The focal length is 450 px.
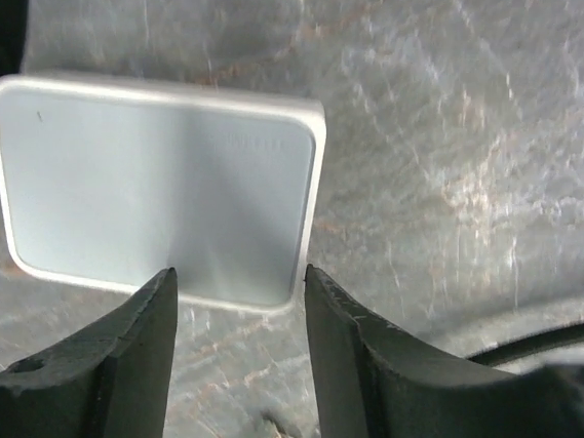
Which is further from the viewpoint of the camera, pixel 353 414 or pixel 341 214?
pixel 341 214

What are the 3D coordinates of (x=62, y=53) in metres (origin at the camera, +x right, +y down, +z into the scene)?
(-0.077, -0.055, 0.141)

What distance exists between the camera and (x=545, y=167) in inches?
5.88

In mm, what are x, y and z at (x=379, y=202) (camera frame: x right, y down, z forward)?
(30, -6, 157)

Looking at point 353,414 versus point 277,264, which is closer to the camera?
point 353,414

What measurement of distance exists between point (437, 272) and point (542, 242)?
3.5cm

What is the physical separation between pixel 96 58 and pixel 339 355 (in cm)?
12.0

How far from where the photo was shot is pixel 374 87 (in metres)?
0.14

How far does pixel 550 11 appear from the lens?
132 mm

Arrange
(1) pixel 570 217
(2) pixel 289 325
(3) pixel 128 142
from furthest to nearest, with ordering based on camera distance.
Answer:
(2) pixel 289 325, (1) pixel 570 217, (3) pixel 128 142

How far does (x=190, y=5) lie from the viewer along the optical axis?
134 mm

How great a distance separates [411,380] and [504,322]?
131mm

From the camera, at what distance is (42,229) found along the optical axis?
0.14 m

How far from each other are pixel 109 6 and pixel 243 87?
0.05 meters

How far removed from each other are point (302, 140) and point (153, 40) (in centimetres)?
6.0

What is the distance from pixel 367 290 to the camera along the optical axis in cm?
17.1

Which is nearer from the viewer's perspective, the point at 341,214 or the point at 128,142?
the point at 128,142

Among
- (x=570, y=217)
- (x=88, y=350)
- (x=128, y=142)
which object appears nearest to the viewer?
(x=88, y=350)

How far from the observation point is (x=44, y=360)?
70mm

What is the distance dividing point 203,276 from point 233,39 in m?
0.08

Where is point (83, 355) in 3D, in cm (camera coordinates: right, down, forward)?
(-3.6, 2.4, 7.4)

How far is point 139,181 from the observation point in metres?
0.13

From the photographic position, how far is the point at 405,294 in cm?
17.1
